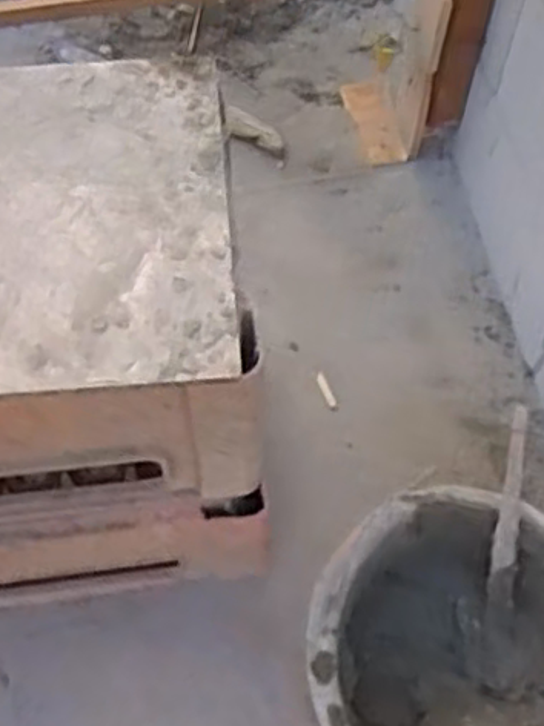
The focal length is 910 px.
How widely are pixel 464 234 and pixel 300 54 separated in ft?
1.426

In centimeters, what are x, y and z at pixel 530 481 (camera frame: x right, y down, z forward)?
(31.0, 13.6, 115.6)

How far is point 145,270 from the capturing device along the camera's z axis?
645mm

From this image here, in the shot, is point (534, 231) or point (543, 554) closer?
point (543, 554)

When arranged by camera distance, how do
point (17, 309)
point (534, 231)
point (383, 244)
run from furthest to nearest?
point (383, 244), point (534, 231), point (17, 309)

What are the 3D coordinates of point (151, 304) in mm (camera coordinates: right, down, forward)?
(-84, -41, 631)

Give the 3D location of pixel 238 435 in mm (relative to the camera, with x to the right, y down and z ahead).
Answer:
(-26, 53, 722)

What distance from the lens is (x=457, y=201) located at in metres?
1.305

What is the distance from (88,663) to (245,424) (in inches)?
20.01

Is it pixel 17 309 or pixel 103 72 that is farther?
pixel 103 72

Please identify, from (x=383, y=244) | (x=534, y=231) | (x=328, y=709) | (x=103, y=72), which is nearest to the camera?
(x=103, y=72)

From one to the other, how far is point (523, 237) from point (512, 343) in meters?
0.145

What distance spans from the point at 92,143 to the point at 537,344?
2.292 ft

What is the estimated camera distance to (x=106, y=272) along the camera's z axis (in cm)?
64.5

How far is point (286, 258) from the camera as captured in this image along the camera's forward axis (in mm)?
1292

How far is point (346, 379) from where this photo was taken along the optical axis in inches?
48.08

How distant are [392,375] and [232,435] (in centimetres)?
54.1

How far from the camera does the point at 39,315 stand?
2.061ft

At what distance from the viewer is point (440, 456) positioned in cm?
116.9

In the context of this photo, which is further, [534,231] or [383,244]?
[383,244]

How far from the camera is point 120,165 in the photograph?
0.684 m

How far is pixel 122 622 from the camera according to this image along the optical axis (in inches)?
42.97

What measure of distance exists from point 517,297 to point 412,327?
0.466ft
